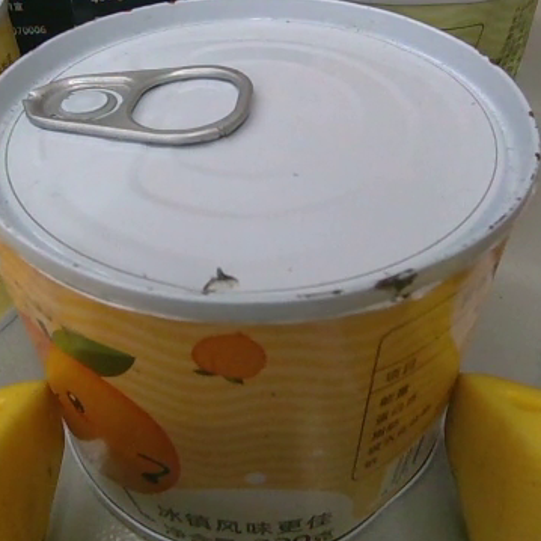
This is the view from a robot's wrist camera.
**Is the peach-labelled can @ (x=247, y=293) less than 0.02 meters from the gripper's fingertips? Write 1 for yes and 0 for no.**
0

